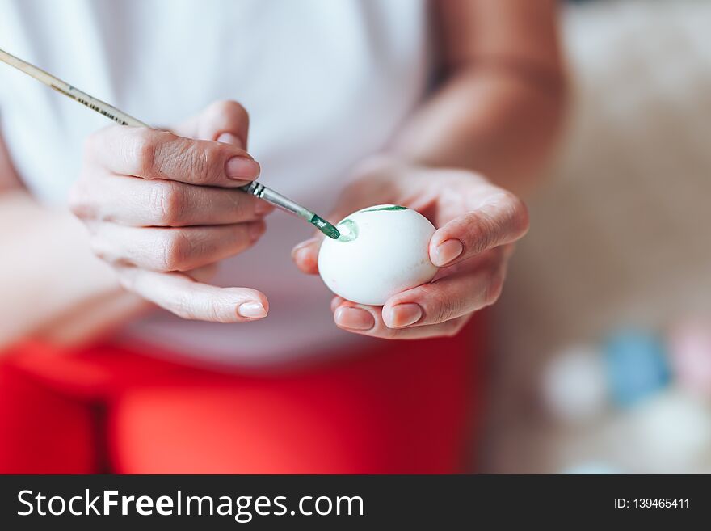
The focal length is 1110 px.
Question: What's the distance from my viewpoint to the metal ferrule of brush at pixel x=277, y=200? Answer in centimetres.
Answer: 49.1 cm.

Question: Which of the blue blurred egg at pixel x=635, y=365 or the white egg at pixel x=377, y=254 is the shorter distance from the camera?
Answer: The white egg.

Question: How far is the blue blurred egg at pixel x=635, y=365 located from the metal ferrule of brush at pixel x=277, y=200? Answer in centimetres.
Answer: 37.4 cm.

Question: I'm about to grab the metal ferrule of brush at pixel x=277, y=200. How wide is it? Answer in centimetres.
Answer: 0.6 cm.

